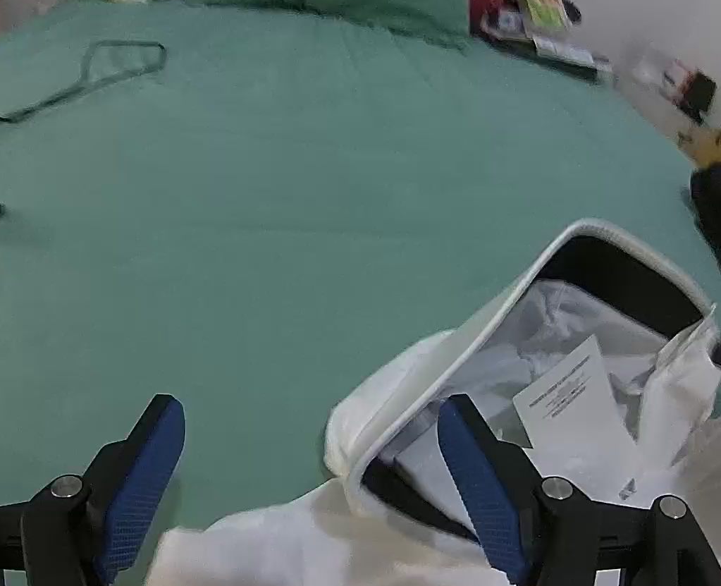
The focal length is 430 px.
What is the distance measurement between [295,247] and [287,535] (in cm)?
17.5

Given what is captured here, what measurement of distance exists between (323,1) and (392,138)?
565mm

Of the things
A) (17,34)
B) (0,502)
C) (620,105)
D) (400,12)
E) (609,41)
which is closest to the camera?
(0,502)

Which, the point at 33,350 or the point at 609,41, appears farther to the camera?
the point at 609,41

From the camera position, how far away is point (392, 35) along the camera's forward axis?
2.427 feet

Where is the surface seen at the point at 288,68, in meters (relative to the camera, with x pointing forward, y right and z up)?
(0.495, -0.085, 0.284)

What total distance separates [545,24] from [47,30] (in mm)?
1151

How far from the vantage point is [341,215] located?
0.30 meters

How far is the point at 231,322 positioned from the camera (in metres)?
0.22

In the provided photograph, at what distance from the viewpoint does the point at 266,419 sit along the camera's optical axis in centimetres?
19.0

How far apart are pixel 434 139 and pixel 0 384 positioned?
0.42 meters

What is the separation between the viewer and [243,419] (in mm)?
187

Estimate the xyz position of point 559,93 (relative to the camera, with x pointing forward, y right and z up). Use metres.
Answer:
(0.749, 0.414, 0.395)

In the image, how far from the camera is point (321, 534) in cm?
14.8

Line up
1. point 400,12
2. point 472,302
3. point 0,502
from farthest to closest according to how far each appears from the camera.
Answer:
point 400,12 → point 472,302 → point 0,502

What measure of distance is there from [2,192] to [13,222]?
47mm

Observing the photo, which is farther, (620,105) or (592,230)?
(620,105)

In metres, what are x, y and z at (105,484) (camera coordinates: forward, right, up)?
(0.068, -0.049, -0.038)

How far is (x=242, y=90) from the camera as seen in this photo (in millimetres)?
424

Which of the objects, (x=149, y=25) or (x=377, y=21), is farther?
(x=377, y=21)

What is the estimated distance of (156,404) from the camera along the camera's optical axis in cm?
9.9

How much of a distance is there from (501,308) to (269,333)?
12.3 centimetres

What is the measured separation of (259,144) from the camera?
348 millimetres
